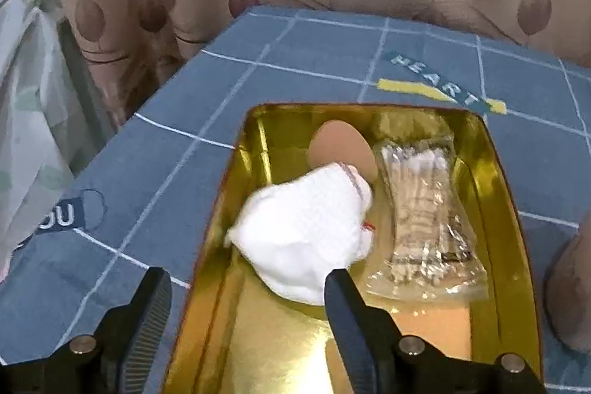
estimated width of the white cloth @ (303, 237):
8.3 cm.
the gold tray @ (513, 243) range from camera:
15.5 cm.
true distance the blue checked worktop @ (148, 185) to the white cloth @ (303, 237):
15.0 cm.
